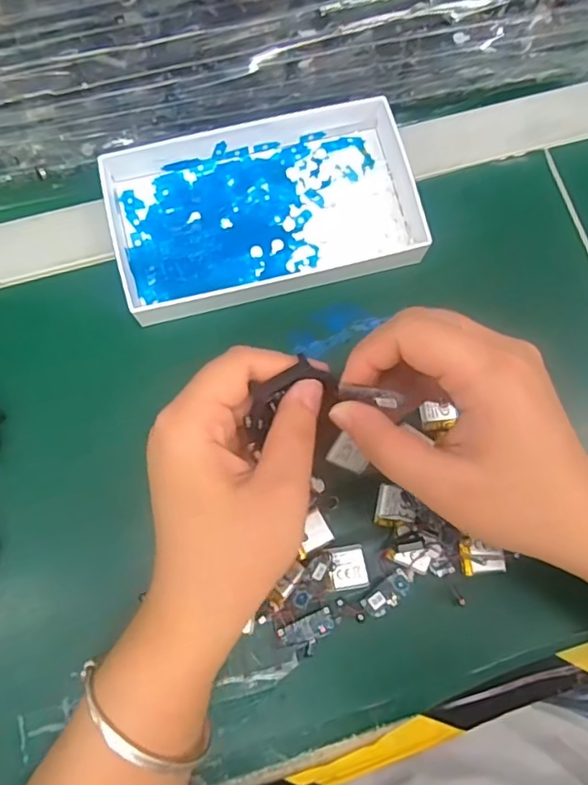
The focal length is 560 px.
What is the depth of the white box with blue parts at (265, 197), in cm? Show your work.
Edges: (112, 243), (413, 173)
Physical size ~ 18.6 cm
Size in pixels = sqrt((413 - 112)**2 + (243 - 173)**2) = 309 px
Depth = focal length * physical size / size in pixels = 560 * 18.6 / 309 = 33.7 cm
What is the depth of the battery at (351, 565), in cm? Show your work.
Edges: (343, 547), (351, 590)
Physical size ~ 2.3 cm
Size in pixels = sqrt((351 - 343)**2 + (590 - 547)**2) = 44 px
Depth = focal length * physical size / size in pixels = 560 * 2.3 / 44 = 29.3 cm
